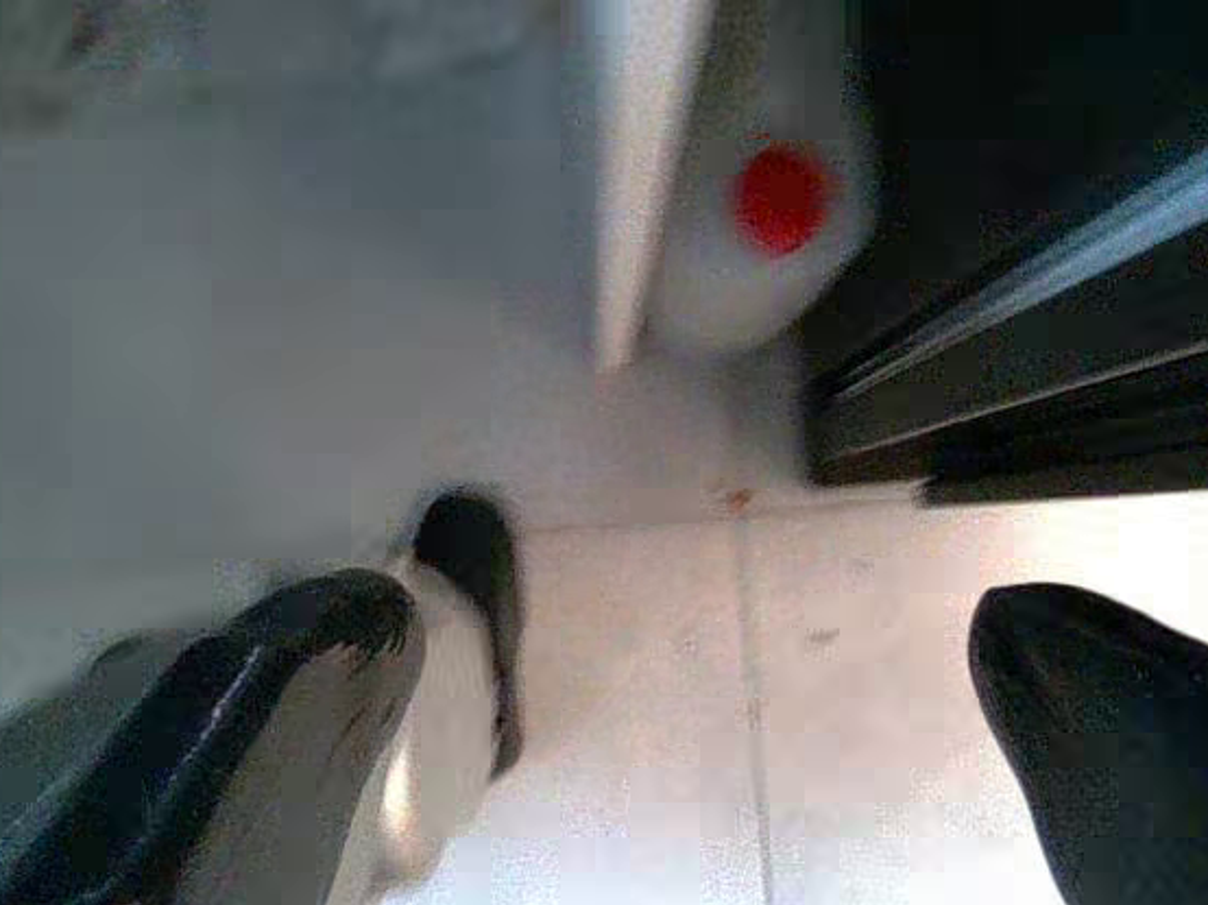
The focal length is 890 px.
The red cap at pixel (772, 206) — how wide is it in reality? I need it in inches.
1.7 inches
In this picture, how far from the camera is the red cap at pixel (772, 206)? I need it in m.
0.380 meters
